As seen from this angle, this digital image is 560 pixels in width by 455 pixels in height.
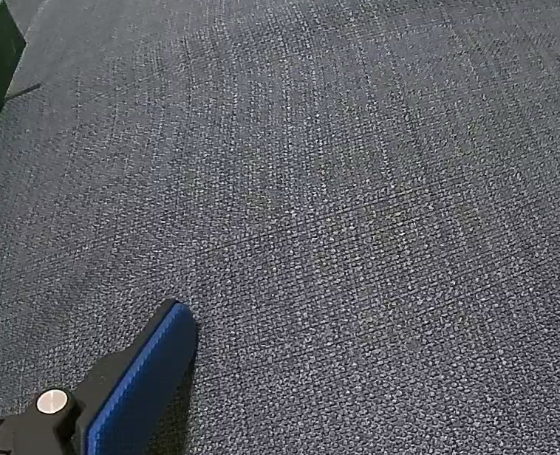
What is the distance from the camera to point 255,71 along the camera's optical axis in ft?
0.566

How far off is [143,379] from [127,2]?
23.7 cm

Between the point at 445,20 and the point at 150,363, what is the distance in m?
0.170

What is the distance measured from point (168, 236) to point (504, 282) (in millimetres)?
100

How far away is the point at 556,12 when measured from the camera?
0.161 meters

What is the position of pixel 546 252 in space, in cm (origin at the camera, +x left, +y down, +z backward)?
(-7.4, 0.8, -11.2)

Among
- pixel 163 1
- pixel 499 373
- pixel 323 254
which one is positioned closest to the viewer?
pixel 499 373

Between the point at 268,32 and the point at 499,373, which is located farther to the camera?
the point at 268,32

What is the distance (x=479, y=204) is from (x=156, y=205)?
0.102m

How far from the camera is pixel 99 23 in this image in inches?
9.30

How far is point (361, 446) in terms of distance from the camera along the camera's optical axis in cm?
9.9

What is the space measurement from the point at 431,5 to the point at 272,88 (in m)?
0.082

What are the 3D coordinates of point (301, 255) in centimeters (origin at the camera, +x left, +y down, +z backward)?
(-0.6, 0.8, -12.8)

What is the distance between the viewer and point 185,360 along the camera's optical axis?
0.373ft

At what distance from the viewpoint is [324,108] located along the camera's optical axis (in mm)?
155

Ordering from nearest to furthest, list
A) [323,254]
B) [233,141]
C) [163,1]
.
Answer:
[323,254] < [233,141] < [163,1]

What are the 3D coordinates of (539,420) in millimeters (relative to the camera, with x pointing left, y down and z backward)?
(-60, 50, -91)

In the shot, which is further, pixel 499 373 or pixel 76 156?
pixel 76 156

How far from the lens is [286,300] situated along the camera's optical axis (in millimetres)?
122

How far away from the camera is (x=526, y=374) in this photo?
97 mm

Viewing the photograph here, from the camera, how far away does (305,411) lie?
0.106 metres

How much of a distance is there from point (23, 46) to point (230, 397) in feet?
0.771
